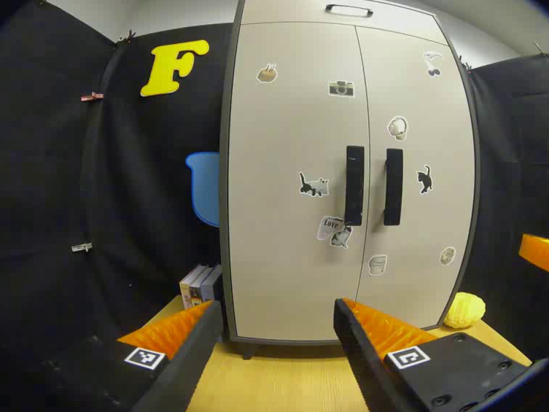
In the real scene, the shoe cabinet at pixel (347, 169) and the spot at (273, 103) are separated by 7.5 inches, point to point.
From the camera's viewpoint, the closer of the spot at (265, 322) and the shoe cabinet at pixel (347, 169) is the shoe cabinet at pixel (347, 169).
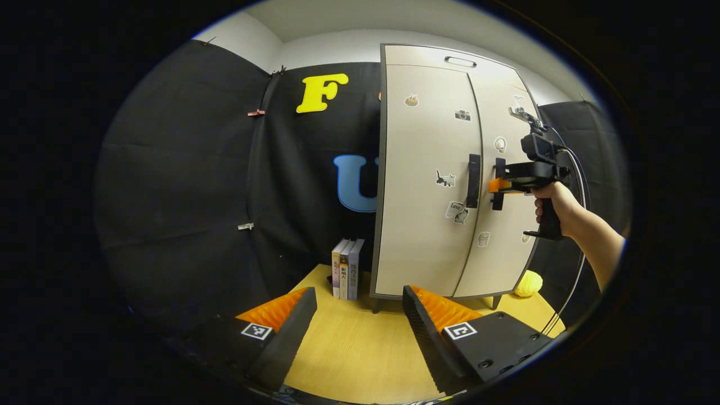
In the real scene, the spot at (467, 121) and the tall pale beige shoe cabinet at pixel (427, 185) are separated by 9.5 inches, point to point.
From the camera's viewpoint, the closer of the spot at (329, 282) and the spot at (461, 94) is the spot at (461, 94).
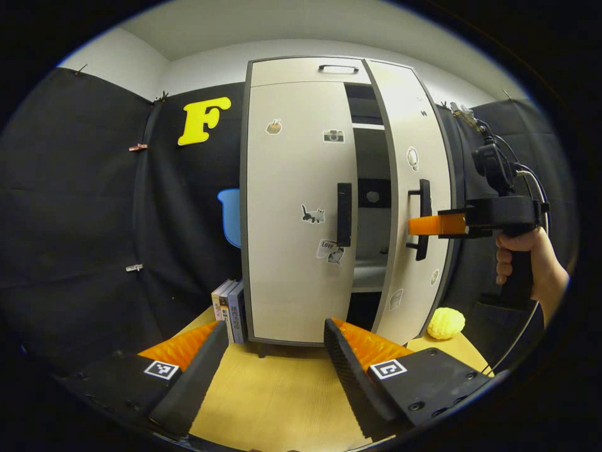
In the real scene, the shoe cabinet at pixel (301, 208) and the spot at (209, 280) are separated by 29.6 inches, point to point.
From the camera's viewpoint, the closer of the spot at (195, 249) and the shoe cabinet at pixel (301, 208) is the shoe cabinet at pixel (301, 208).
